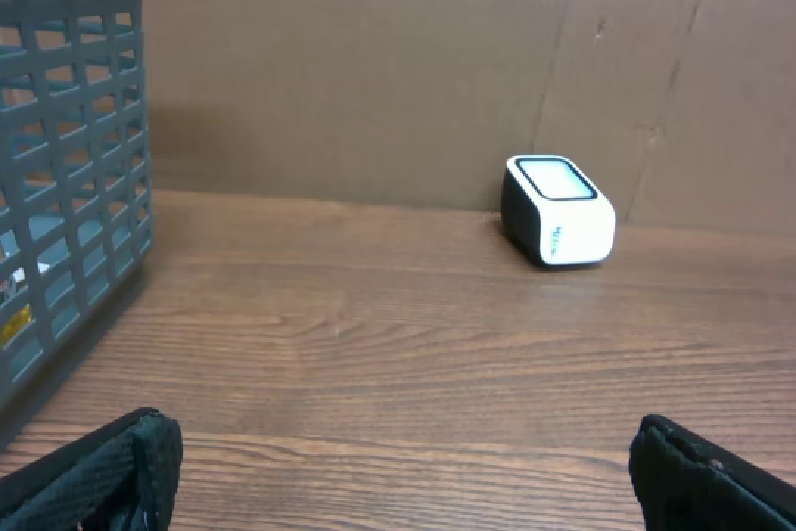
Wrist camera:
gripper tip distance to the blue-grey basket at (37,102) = 262 millimeters.
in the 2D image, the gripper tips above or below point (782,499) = Above.
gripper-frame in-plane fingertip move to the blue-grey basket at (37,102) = 184 millimeters left and 41 millimeters up.
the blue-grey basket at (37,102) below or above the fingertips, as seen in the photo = Above.
